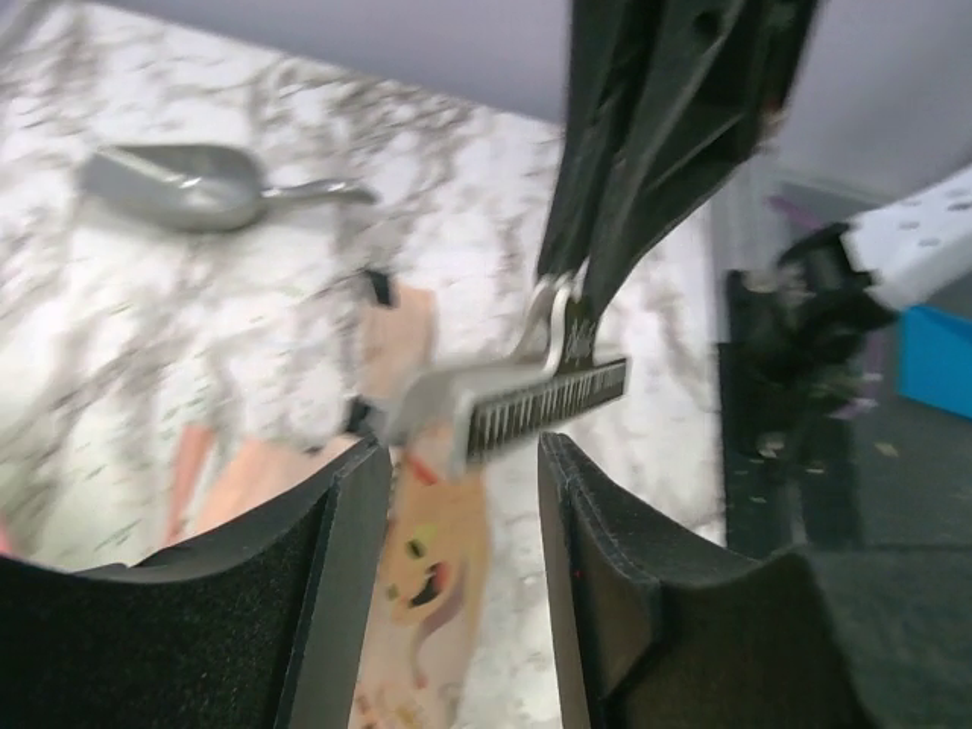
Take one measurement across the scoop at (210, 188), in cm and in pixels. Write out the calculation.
Actual span ≈ 22.6 cm
Opposite edges: (81, 188), (371, 188)
Span in the image = 371 − 81 = 290 px
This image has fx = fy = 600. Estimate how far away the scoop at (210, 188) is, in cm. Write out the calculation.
Depth = focal length × actual span ÷ span in the image = 600 × 22.6 ÷ 290 = 46.8 cm
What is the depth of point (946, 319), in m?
0.620
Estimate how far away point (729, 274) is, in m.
0.599
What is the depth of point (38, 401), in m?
0.416
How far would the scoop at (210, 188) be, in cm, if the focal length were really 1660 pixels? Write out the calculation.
Depth = focal length × actual span ÷ span in the image = 1660 × 22.6 ÷ 290 = 129.4 cm
